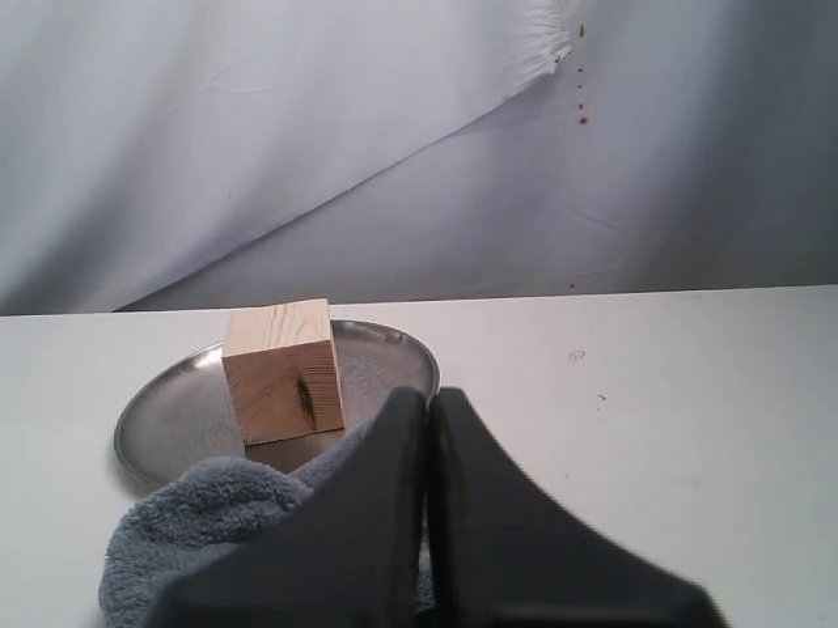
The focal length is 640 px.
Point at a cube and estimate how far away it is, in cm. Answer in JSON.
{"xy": [282, 370], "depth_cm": 48.4}
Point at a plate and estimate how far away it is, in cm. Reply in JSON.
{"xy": [164, 412], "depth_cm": 55.5}
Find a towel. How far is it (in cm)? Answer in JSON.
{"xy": [198, 525], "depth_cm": 28.0}
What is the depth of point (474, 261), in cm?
86.6
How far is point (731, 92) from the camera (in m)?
0.767
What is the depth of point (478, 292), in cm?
88.6
